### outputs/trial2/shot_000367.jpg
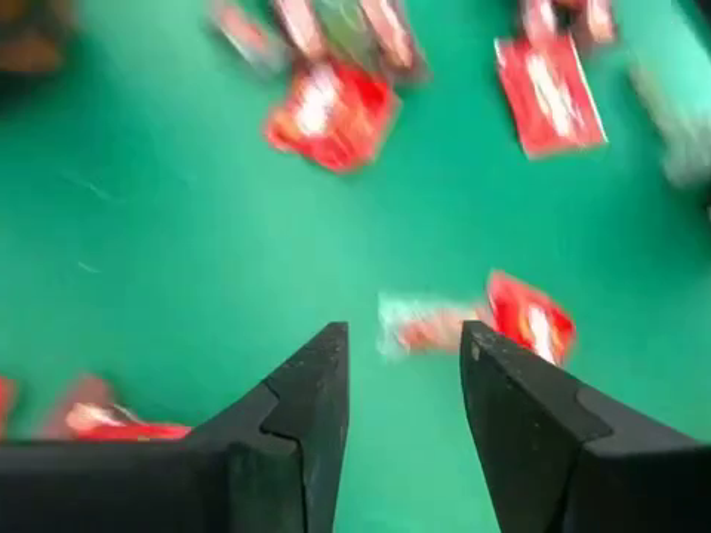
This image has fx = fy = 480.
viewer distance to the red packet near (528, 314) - 31.3 centimeters.
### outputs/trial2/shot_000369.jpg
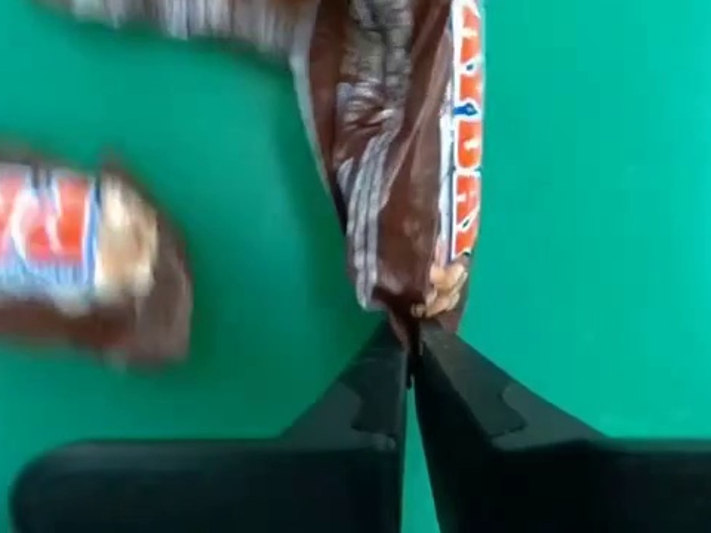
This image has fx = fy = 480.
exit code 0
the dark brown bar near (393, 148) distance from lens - 9.8 centimeters.
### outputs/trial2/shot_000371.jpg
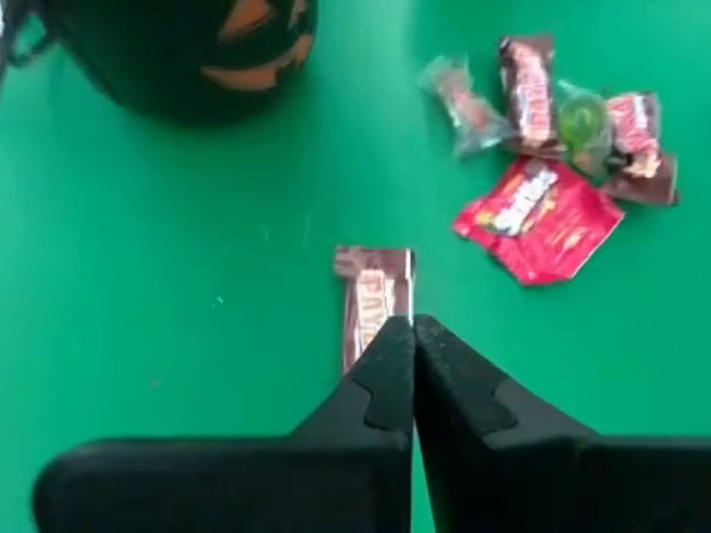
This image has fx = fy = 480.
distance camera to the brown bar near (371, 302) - 25.6 centimeters.
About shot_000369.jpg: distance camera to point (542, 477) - 4.8 centimeters.
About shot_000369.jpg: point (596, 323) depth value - 13.4 centimeters.
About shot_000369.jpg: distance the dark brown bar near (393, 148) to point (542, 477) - 6.9 centimeters.
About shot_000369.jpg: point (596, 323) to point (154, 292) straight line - 11.4 centimeters.
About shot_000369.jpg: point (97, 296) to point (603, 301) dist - 12.5 centimeters.
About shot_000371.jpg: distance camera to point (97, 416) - 23.8 centimeters.
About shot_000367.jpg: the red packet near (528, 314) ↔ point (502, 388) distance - 24.6 centimeters.
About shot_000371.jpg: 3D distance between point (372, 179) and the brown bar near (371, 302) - 8.0 centimeters.
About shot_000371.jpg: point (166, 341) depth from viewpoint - 25.2 centimeters.
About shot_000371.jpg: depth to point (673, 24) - 34.8 centimeters.
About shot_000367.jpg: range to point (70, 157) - 30.3 centimeters.
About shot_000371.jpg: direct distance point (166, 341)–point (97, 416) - 4.8 centimeters.
